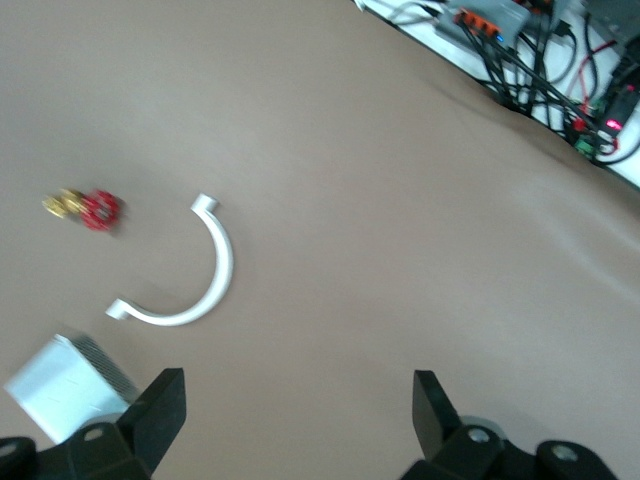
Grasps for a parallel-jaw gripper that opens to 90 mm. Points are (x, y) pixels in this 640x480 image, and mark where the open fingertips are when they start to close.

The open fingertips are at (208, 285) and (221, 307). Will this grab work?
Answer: Yes

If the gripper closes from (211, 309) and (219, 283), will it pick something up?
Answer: No

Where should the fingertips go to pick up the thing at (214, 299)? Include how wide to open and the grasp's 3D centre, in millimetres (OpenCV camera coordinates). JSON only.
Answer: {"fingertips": [[204, 287], [225, 305]], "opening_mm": 36, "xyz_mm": [-141, 68, 505]}

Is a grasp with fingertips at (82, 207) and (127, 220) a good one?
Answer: Yes

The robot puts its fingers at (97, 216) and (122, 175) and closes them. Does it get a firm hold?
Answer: No

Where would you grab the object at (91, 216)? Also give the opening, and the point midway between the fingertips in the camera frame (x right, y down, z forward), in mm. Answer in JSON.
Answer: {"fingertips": [[95, 239], [115, 184]], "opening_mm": 76, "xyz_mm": [-280, -42, 496]}

